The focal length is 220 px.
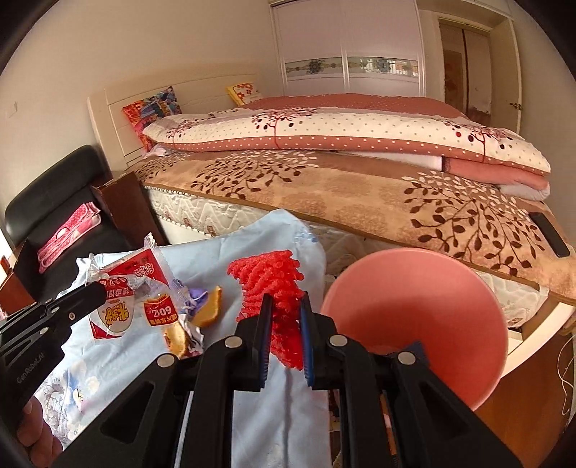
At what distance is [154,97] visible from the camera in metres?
1.032

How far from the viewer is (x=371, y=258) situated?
10.22 inches

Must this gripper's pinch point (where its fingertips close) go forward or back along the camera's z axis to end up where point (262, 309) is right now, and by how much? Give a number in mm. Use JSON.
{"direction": "back", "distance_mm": 26}

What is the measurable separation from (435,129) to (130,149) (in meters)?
1.586

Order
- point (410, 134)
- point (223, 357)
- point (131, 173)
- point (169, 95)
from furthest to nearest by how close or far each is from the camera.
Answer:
point (169, 95) > point (131, 173) > point (410, 134) > point (223, 357)

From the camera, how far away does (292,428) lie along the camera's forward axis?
14.6cm

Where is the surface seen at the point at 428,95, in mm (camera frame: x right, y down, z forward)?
(1527, -1590, 1601)

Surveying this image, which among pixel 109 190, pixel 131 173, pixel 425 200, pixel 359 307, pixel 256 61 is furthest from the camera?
pixel 256 61

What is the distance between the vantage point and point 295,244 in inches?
13.13

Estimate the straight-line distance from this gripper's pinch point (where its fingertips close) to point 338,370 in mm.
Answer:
64

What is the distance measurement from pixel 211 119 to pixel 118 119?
0.741 meters

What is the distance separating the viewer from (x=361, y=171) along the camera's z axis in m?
0.492

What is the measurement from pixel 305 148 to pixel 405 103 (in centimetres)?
97.3

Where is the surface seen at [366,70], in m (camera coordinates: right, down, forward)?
(0.874, -1.905, 1.746)

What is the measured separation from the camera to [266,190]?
50.1cm

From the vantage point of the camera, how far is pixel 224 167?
2.167 feet

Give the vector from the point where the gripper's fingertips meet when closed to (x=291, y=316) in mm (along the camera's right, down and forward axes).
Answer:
(2, 2, -15)

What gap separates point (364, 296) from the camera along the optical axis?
27.9 centimetres

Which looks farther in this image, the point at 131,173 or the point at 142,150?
the point at 142,150

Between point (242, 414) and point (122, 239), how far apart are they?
91.8 centimetres

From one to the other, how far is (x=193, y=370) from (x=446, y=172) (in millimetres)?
643

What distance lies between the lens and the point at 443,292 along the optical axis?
0.829ft

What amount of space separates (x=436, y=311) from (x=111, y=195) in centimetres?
108.0

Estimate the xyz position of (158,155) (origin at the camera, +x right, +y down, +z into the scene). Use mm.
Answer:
(-742, -516, 1060)

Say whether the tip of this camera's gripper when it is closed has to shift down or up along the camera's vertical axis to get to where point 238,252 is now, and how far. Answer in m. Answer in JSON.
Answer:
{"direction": "up", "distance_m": 0.025}

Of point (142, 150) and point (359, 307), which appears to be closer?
point (359, 307)

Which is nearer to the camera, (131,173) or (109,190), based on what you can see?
(109,190)
